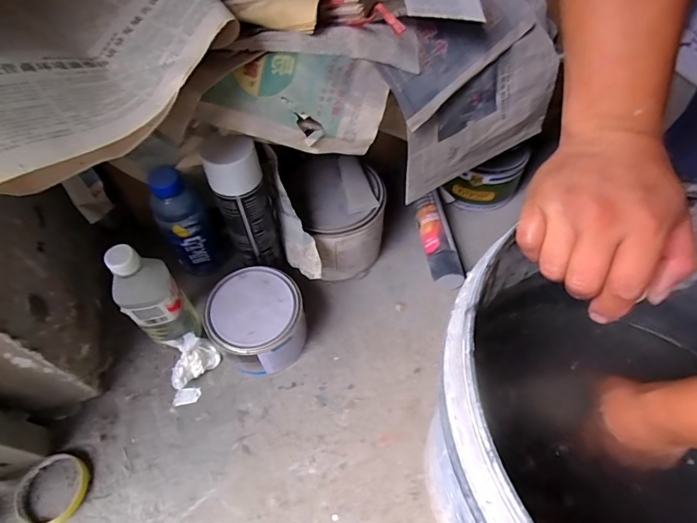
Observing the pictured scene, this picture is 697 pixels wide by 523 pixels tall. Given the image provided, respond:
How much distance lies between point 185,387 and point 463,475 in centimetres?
47.6

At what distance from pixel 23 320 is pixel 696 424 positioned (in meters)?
0.636

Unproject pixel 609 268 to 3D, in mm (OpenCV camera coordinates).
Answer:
(160, 4, 257)

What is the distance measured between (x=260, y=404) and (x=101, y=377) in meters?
0.237

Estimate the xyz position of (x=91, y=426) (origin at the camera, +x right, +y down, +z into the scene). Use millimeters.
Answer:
(-360, 230, 586)

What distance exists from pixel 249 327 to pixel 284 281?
8.3cm

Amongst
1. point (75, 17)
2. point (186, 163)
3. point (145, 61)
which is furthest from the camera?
point (186, 163)

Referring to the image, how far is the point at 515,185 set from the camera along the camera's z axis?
78.3cm

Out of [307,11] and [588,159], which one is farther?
[307,11]

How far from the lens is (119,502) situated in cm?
53.2

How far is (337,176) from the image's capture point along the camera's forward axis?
0.654 metres

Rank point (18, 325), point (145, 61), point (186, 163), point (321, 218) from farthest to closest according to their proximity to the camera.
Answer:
point (321, 218) > point (186, 163) > point (18, 325) > point (145, 61)

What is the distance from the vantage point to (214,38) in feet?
1.127

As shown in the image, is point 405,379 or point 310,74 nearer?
point 310,74

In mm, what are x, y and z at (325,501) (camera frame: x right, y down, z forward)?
(-29, 303, 529)

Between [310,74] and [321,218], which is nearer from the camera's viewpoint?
[310,74]

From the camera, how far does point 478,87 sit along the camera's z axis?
1.721 feet

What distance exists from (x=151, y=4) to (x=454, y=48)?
318 millimetres

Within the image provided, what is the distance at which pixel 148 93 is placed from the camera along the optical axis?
0.351 meters

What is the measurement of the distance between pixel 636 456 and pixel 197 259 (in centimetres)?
60.2

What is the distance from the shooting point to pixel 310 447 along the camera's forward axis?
1.842 feet

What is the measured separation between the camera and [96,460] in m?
0.565

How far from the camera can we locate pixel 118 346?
64.9 cm
